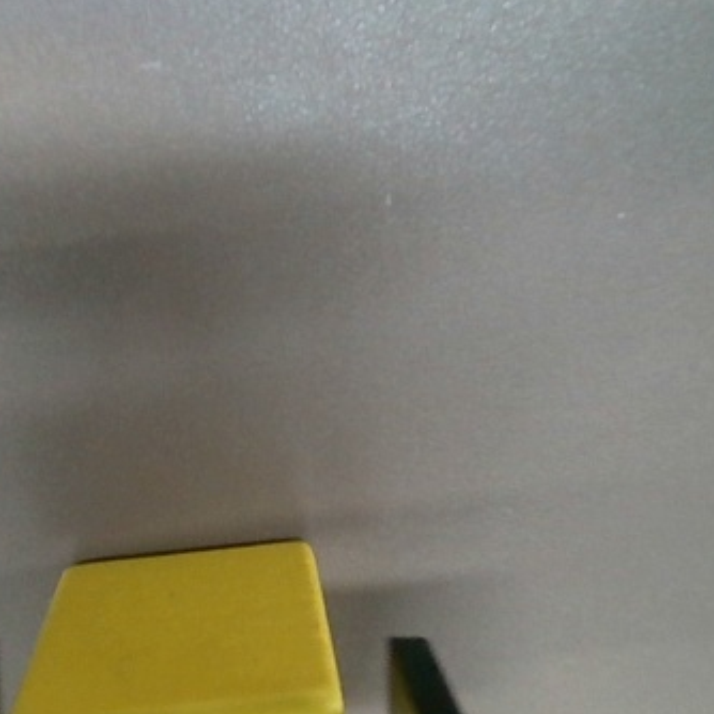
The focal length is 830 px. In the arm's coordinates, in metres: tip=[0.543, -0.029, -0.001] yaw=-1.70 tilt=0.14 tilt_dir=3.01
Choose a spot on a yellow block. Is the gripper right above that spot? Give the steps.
Yellow block: at (191, 653)
Where the gripper would land: (192, 667)
Gap right in the picture: about 0.002 m
Gap up in the picture: about 0.021 m
Picture right, in the arm's axes = (cos(yaw), sin(yaw)) = (cos(-1.70), sin(-1.70)) = (-0.129, -0.992)
Picture up, in the arm's axes = (-sin(yaw), cos(yaw)) = (0.992, -0.129)
Move = gap right * picture right + gap up * picture up = 0.002 * (-0.129, -0.992) + 0.021 * (0.992, -0.129) = (0.021, -0.005) m
Goal = tip + move = (0.543, -0.029) + (0.021, -0.005) = (0.564, -0.034) m
Length of the move = sqrt(0.021^2 + (-0.005)^2) = 0.022 m
Lined up (within 0.02 m)? 0.022 >= 0.02, so no
